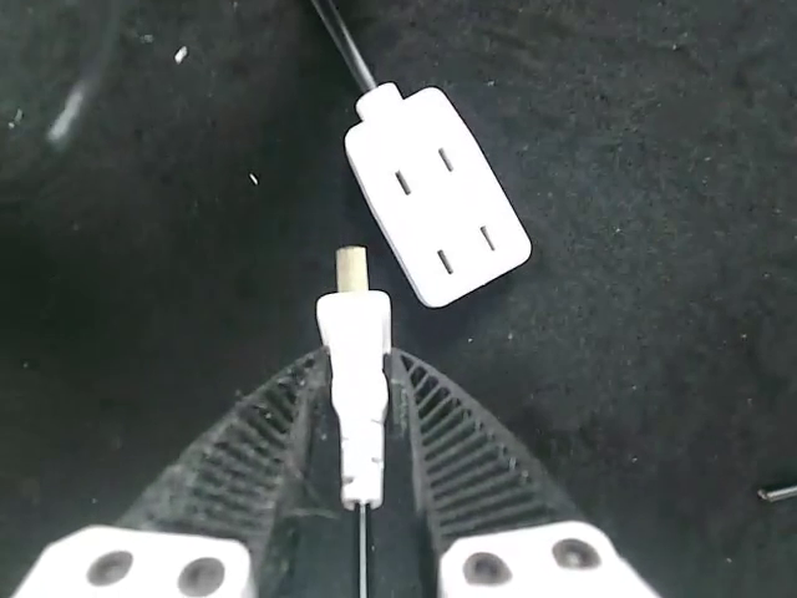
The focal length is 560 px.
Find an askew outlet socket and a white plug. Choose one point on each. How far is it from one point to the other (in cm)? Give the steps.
Askew outlet socket: at (435, 212), depth: about 13.4 cm
White plug: at (355, 361), depth: about 12.2 cm
Difference in the image plane: about 3.8 cm
Depth difference = 13.4 - 12.2 = 1.2 cm
Straight-line distance = sqrt(difference in the image plane^2 + depth difference^2) = sqrt(3.8^2 + 1.2^2) = 4.0 cm
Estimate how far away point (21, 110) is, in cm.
14.9
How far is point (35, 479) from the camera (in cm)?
15.1
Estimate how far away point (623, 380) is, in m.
0.157
